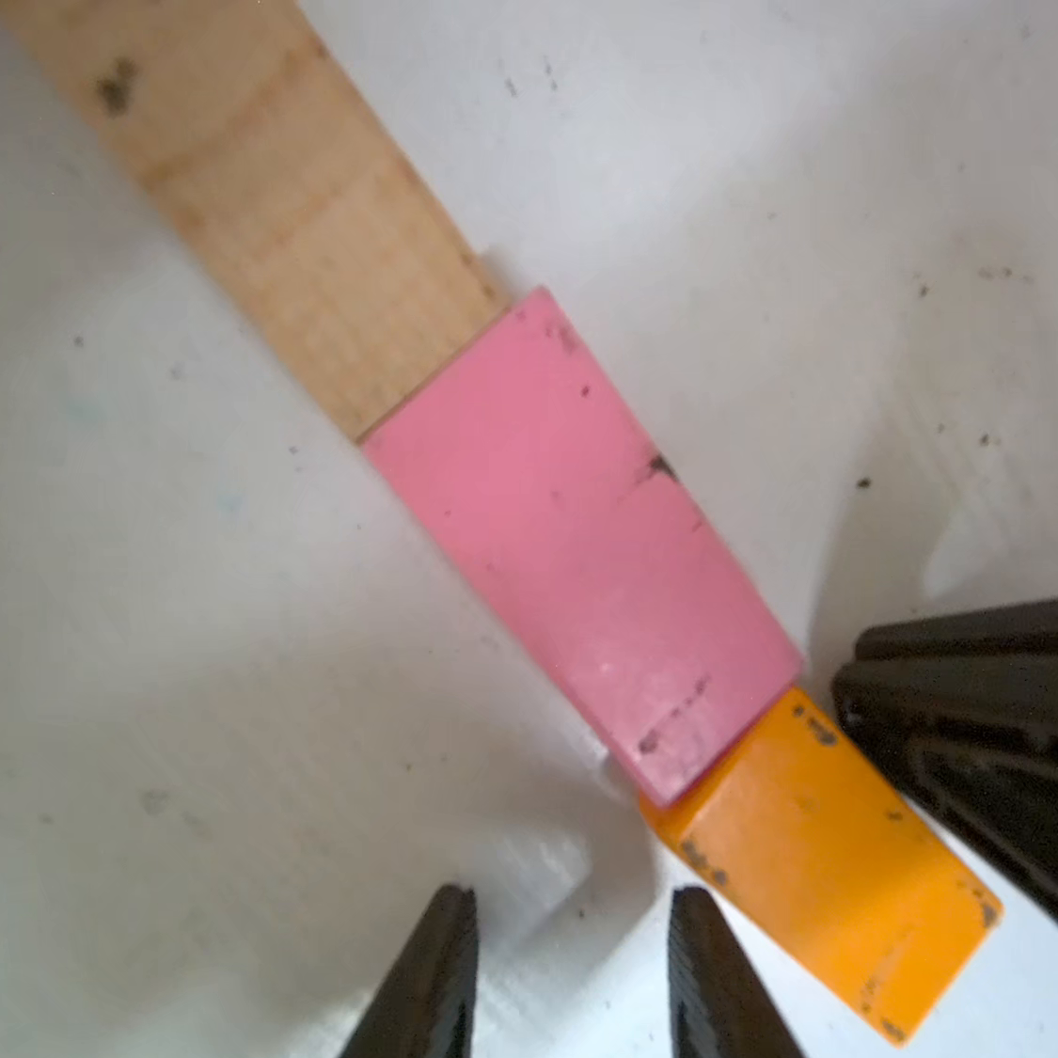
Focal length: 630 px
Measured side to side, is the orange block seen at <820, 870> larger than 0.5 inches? yep
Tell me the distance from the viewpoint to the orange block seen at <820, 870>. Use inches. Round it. approximately 4 inches
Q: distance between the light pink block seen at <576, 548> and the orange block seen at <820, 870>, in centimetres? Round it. approximately 6 centimetres
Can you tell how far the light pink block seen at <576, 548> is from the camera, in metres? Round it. approximately 0.08 metres
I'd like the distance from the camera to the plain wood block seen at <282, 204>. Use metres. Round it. approximately 0.07 metres
